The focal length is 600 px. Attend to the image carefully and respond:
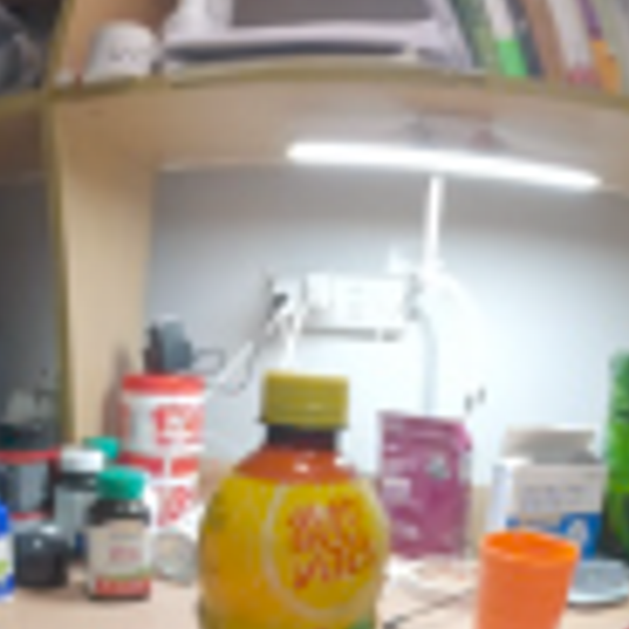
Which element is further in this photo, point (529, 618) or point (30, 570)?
point (30, 570)

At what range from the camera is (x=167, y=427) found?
65.0cm

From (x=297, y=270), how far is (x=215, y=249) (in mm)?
129

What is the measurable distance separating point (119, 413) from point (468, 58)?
22.47 inches

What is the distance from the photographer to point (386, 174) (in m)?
0.87

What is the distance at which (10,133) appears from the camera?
2.013 ft

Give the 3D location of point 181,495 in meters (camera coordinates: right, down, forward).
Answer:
(-0.149, 0.199, 0.632)

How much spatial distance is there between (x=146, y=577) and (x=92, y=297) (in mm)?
322

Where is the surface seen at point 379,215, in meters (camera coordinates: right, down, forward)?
(0.095, -0.148, 0.870)

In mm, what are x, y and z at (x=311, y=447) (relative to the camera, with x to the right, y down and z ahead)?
(-1, 43, 191)

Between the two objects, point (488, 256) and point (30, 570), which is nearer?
point (30, 570)

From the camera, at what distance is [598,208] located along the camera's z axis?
33.05 inches

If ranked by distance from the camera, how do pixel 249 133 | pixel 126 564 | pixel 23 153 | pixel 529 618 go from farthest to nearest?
pixel 23 153 → pixel 249 133 → pixel 126 564 → pixel 529 618

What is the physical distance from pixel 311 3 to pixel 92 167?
1.597ft

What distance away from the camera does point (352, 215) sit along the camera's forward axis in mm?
873

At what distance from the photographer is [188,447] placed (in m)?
0.66

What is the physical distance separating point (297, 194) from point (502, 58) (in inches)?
16.63

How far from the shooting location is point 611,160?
0.58 m

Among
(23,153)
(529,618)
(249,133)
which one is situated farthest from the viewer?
(23,153)

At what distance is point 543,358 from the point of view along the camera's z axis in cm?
82.9

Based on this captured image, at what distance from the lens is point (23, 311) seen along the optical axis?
0.91 m

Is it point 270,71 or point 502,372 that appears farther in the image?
point 502,372

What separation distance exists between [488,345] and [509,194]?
0.754ft
